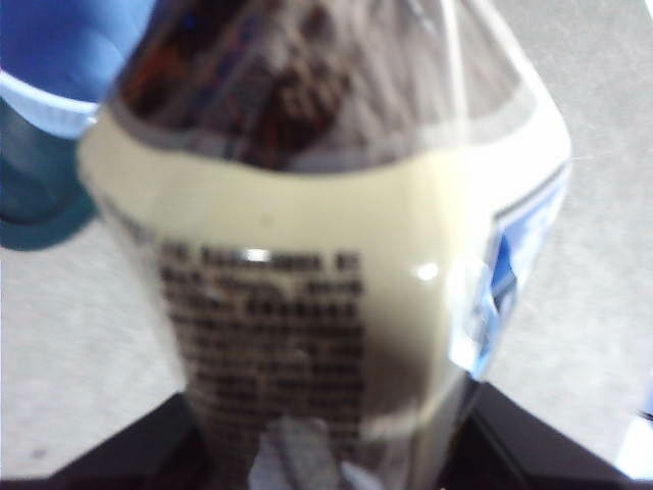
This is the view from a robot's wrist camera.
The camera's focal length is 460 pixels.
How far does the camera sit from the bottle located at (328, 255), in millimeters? 47 millimeters.
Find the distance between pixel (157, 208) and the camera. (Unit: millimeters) 73 millimeters.
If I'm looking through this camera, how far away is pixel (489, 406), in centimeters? 8.5 centimeters.
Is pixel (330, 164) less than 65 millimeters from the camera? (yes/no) No.
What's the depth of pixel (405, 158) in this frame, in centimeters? 13.6 centimeters.
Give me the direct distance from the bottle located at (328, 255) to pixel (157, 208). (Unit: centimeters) 3.8 centimeters.
